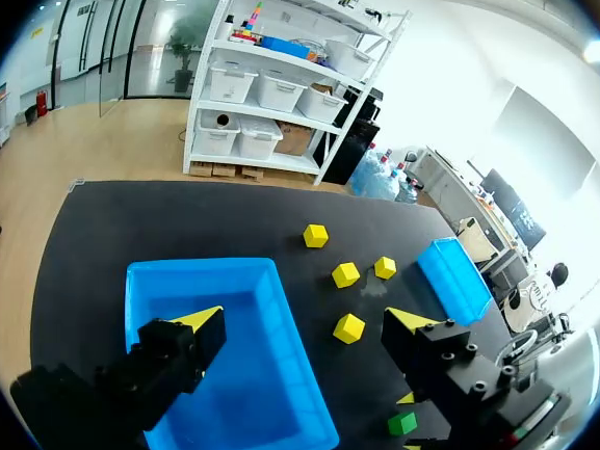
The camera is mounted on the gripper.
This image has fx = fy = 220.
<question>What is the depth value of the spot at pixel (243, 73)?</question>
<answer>approximately 1027 mm</answer>
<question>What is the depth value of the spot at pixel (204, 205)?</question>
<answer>approximately 360 mm</answer>
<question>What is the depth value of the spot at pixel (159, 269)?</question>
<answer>approximately 194 mm</answer>
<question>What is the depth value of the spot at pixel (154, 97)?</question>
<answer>approximately 2047 mm</answer>
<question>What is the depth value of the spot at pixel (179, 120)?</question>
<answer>approximately 1862 mm</answer>
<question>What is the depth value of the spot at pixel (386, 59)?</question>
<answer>approximately 1108 mm</answer>
